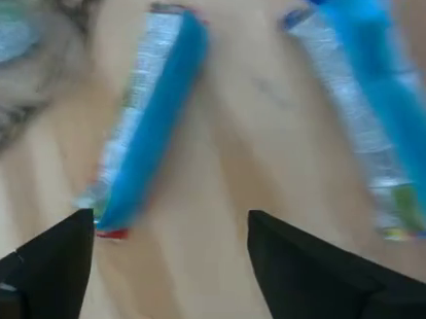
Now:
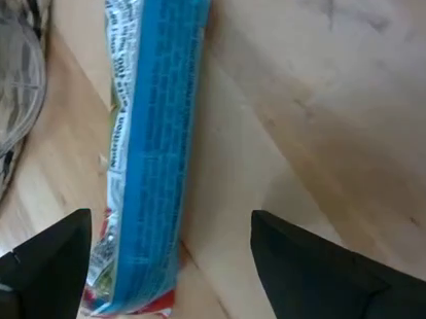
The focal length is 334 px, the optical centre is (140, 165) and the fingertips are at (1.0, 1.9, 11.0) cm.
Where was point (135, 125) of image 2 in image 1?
[143, 120]
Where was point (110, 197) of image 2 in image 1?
[106, 158]
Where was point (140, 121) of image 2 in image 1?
[147, 118]
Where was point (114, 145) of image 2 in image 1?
[121, 127]
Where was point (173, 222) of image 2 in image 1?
[146, 184]
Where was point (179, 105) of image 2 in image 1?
[171, 116]
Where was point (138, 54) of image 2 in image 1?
[158, 77]
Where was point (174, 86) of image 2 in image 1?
[172, 105]
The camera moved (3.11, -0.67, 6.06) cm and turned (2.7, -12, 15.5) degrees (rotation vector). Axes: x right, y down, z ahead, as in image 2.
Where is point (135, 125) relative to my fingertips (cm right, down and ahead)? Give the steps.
Match in image 1: (143, 120)
Lens distortion: small
Without the rotation = (143, 120) rotated by (-2.7, 12, -15.5) degrees = (203, 126)
Parallax in x = 203 - 135 = 68 px
Pixels from centre = 203 - 140 = 63 px
Depth = (focal length * move right - pixels from centre * move ahead) / parallax = (334 * 3.11 - 63 * 6.06) / 68 = (1038.74 - 381.78) / 68 = 656.96 / 68 = 9.7 cm
Right of the camera = (x - centre x) * depth / focal length = (135 - 140) * 9.7 / 334 = -0.1 cm
Down from the camera = (y - centre y) * depth / focal length = (125 - 165) * 9.7 / 334 = -1.2 cm
Offset = (right, down, depth) - fingertips = (-0.1, -1.2, 9.7) - (1.0, 1.9, 11.0) = (-1.1, -3.1, -1.3) cm
Between the fingers? no
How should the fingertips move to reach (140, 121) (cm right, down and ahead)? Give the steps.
Match in image 1: (147, 118)
Lens distortion: small
Without the rotation = (147, 118) rotated by (-2.7, 12, -15.5) degrees = (206, 123)
Parallax in x = 206 - 140 = 66 px
Pixels from centre = 206 - 140 = 66 px
Depth = (focal length * move right - pixels from centre * move ahead) / parallax = (334 * 3.11 - 66 * 6.06) / 66 = (1038.74 - 399.96) / 66 = 638.78 / 66 = 9.7 cm
Right of the camera = (x - centre x) * depth / focal length = (140 - 140) * 9.7 / 334 = 0.0 cm
Down from the camera = (y - centre y) * depth / focal length = (121 - 165) * 9.7 / 334 = -1.3 cm
Offset = (right, down, depth) - fingertips = (0.0, -1.3, 9.7) - (1.0, 1.9, 11.0) = (-1.0, -3.2, -1.3) cm
Between the fingers? no
